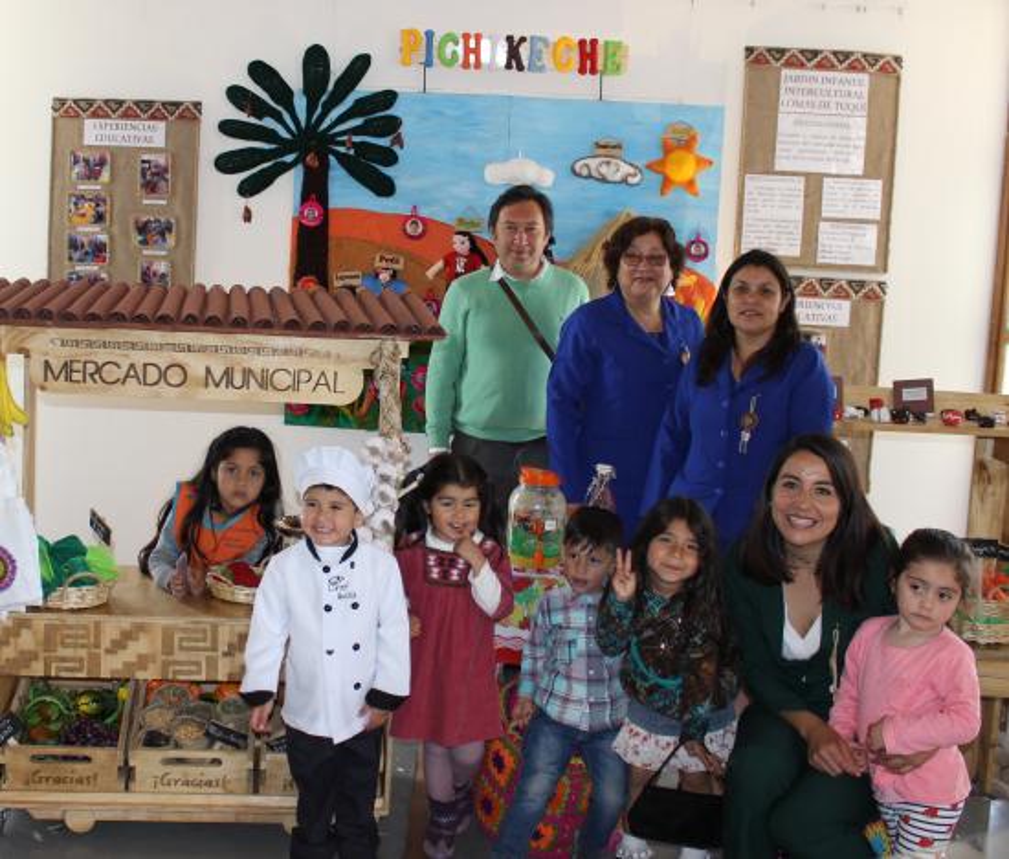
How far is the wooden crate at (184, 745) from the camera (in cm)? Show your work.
Endpoints: (128, 745), (253, 745)
Actual span ≈ 31.5 cm
Apparent span = 253 − 128 = 125 px
Focal length ≈ 1200 px
Distance = focal length × actual span / apparent span = 1200 × 31.5 / 125 = 302.4 cm
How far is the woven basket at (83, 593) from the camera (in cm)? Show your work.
Endpoints: (46, 596), (110, 596)
Actual span ≈ 15.9 cm
Apparent span = 110 − 46 = 64 px
Distance = focal length × actual span / apparent span = 1200 × 15.9 / 64 = 298.1 cm
